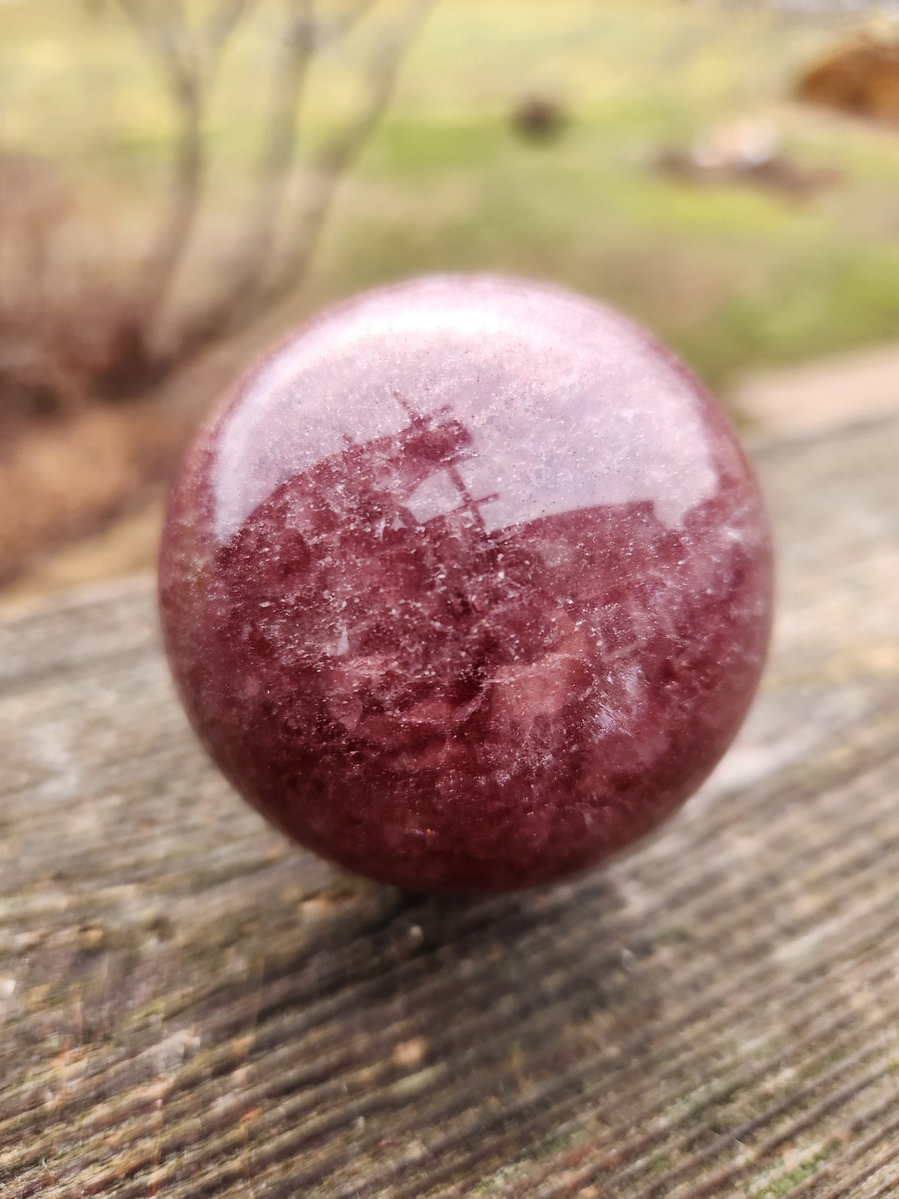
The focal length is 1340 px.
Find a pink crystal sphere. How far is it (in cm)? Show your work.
Position in the image: (468, 583)
Endpoints: (338, 861), (597, 305)
Size in pixels = sqrt((597 - 338)**2 + (861 - 305)**2) = 613 px
Real size ~ 6.0 cm
Depth = focal length * real size / size in pixels = 1340 * 6.0 / 613 = 13.1 cm
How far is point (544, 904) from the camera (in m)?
0.16
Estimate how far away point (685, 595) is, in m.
0.13
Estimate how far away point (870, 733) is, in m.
0.19
